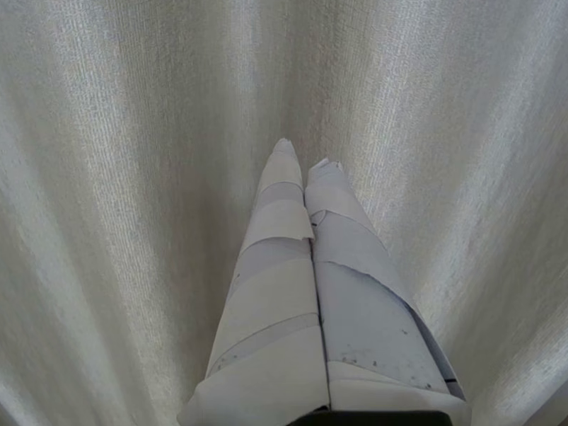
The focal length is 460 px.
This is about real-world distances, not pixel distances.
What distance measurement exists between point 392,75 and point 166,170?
23.8cm

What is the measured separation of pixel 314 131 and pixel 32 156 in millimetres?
278

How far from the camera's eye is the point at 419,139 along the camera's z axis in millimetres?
472

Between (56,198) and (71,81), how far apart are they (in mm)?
142

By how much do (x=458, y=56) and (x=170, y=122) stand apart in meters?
0.274

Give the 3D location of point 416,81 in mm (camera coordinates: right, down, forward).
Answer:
(126, -125, 443)

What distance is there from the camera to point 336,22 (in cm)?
39.2

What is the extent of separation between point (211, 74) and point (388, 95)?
169mm

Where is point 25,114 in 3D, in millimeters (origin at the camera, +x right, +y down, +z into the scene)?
(-237, -91, 411)

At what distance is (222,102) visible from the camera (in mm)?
428

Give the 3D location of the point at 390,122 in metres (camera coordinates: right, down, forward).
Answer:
(0.105, -0.090, 0.460)

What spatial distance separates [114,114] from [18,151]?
10.7 centimetres

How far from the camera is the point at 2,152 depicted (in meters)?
0.438

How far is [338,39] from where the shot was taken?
15.80 inches

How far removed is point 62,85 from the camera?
39.7 centimetres

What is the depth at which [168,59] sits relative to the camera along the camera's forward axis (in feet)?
1.282

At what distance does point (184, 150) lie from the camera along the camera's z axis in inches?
17.88

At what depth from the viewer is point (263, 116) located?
436 mm
